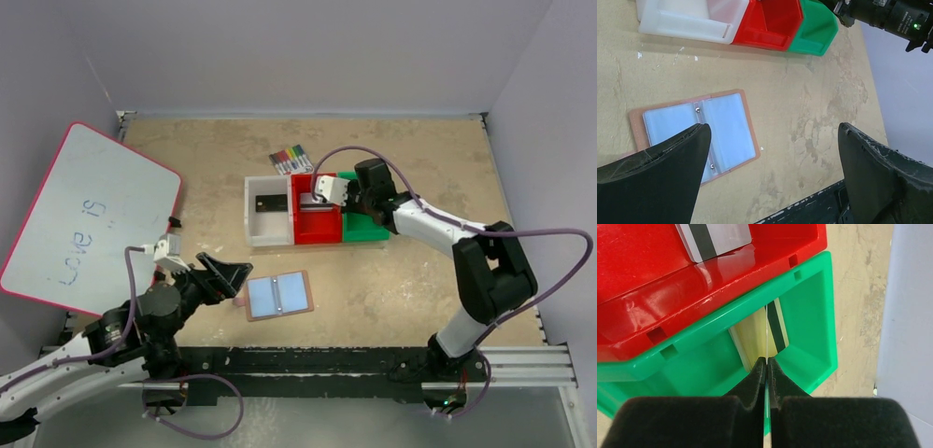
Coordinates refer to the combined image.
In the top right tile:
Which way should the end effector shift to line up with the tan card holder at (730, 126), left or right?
Left for the tan card holder at (730, 126).

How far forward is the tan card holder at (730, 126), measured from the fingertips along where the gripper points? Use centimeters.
I'd say 10.9 centimeters.

